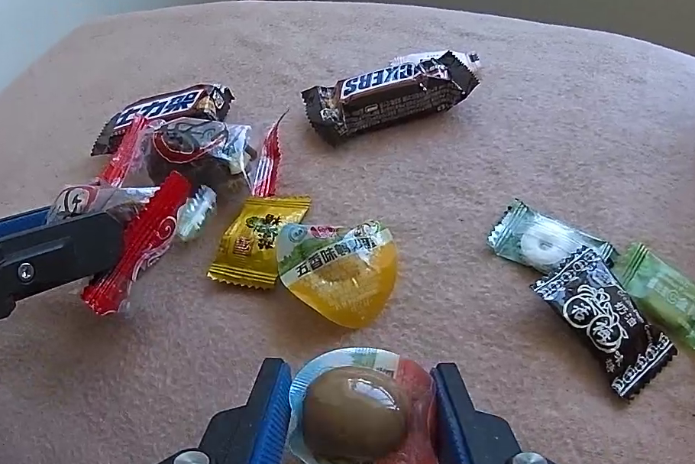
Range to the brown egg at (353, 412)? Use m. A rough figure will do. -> Estimated at 0.10 m.
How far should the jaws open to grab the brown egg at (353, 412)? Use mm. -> It measures about 25 mm.
